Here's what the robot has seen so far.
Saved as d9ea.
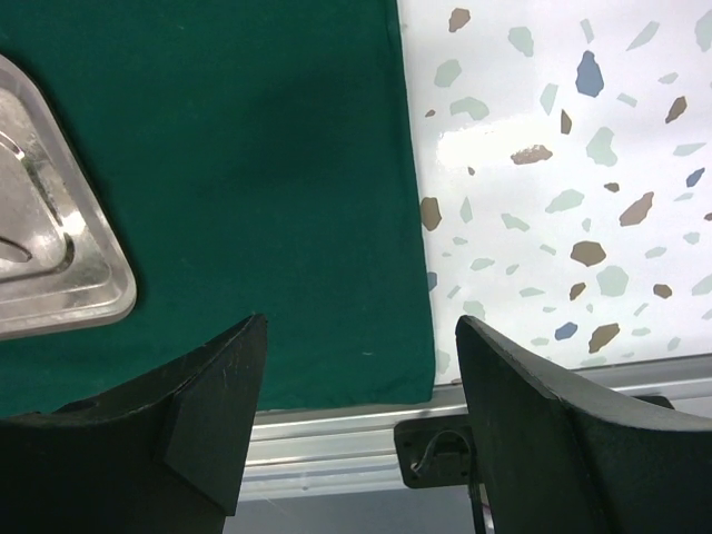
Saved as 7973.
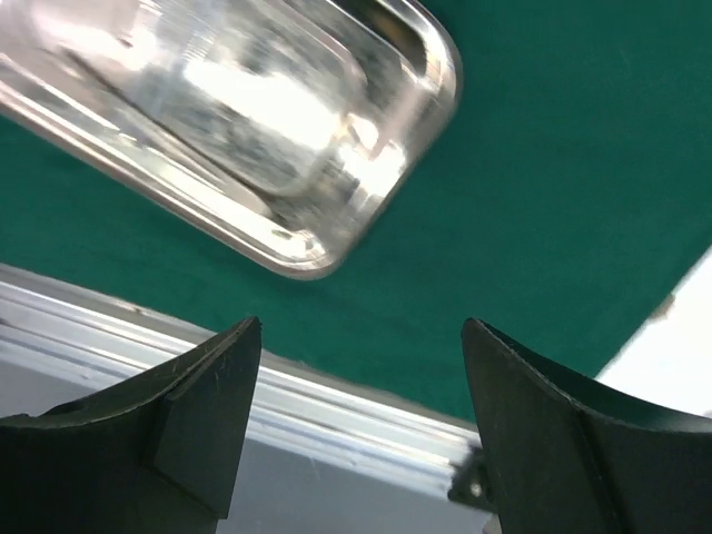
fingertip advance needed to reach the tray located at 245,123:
129 mm
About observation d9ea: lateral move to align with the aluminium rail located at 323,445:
left: 32 mm
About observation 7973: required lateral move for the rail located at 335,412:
left
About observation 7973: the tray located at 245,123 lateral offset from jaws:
left: 63 mm
